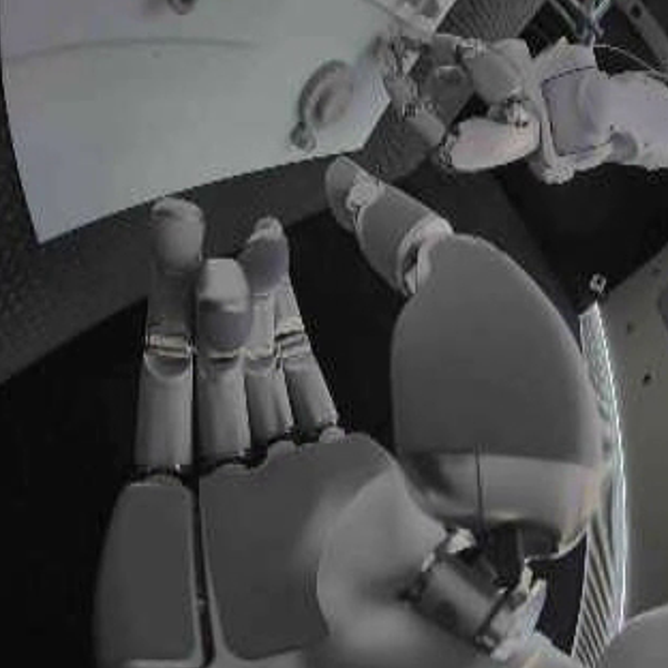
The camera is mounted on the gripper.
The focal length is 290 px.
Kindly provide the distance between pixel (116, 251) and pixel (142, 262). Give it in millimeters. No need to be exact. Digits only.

35

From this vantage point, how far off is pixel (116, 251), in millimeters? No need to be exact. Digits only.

202

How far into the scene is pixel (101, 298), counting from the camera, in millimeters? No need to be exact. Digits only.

224

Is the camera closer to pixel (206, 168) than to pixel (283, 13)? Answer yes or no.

no

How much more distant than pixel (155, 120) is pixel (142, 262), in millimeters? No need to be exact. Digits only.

102

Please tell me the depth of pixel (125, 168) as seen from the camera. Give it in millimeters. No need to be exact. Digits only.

143

